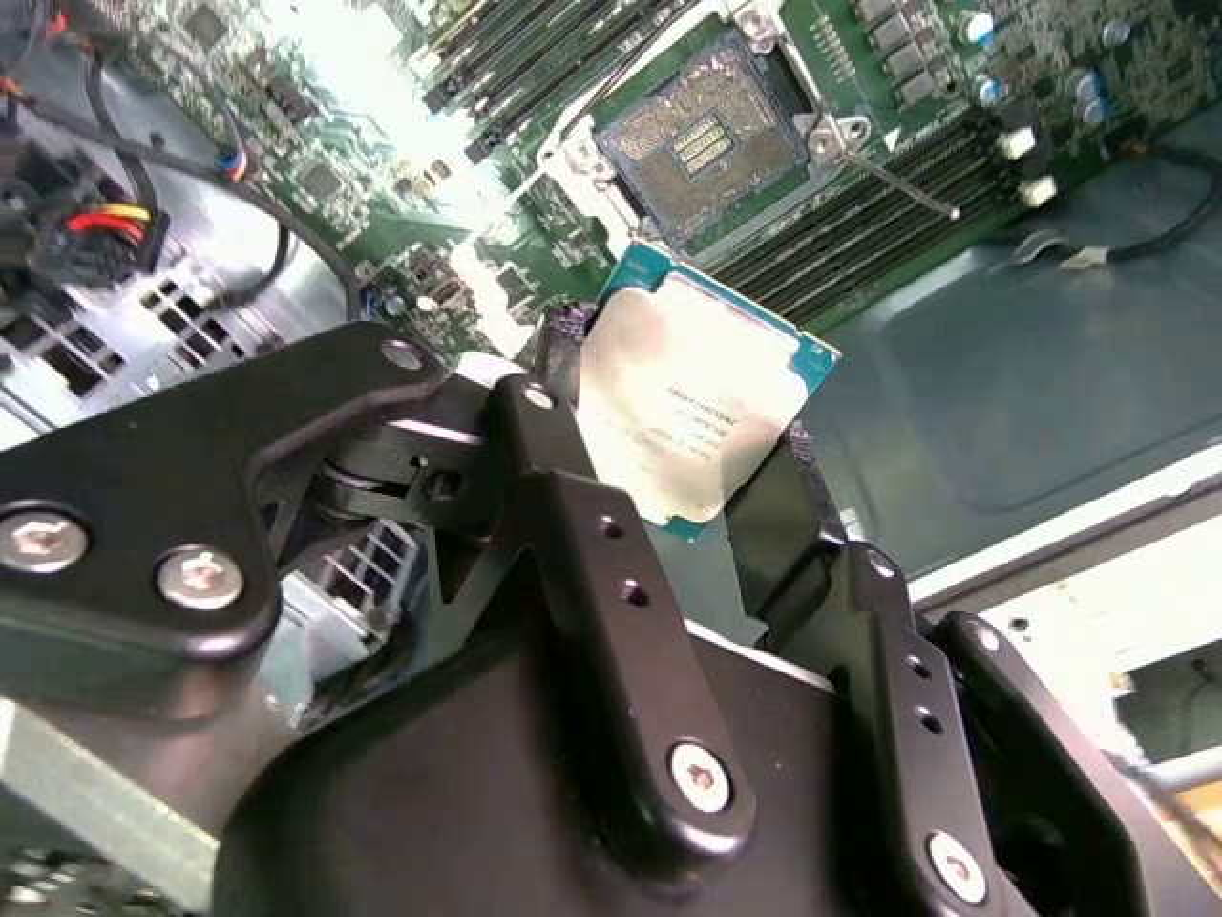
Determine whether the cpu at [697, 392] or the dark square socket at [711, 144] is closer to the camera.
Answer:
The cpu.
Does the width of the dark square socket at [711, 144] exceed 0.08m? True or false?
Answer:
false
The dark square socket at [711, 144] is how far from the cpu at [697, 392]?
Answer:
Looks like 15.9cm.
